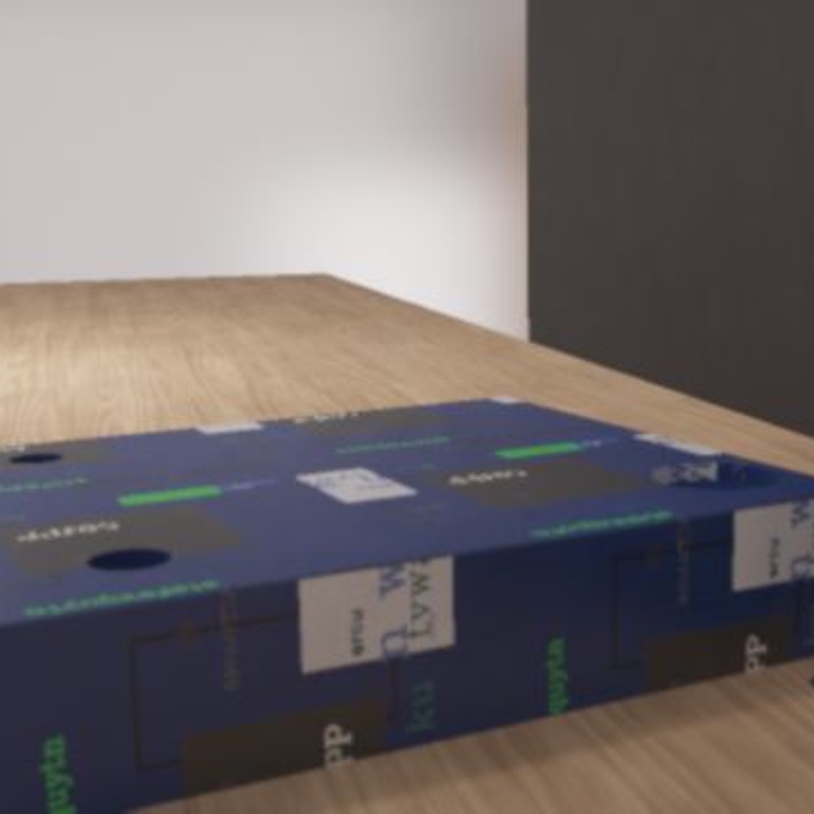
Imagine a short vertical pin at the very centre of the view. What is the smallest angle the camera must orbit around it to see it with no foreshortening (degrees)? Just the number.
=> 9
